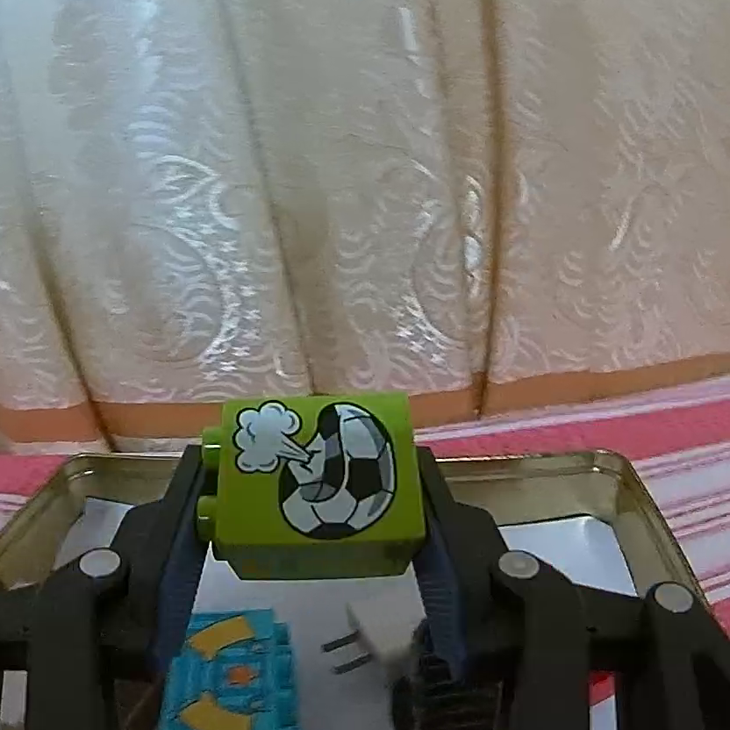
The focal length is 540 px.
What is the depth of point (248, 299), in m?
0.319
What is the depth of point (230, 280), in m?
0.314
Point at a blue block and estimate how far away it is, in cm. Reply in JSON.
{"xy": [232, 697], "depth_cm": 14.5}
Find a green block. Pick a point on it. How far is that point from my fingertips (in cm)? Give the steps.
Where the fingertips would meet: pixel (309, 469), depth ≈ 12.9 cm
Green block: pixel (315, 478), depth ≈ 9.6 cm
Ahead = object depth - fingertip depth = 9.6 - 12.9 = -3.3 cm
Right of the fingertips ≈ 0.1 cm
Down from the fingertips ≈ -0.8 cm
Distance = √(ahead² + right² + down²) = √((-3.3)² + 0.1² + (-0.8)²) = 3.4 cm
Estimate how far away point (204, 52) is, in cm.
25.9
